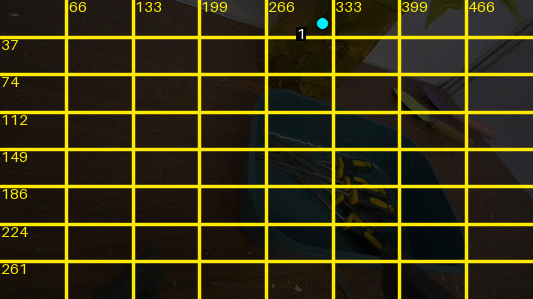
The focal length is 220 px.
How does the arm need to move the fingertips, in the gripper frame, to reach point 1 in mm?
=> right 71 millimeters; up 68 millimeters; forward 253 millimeters
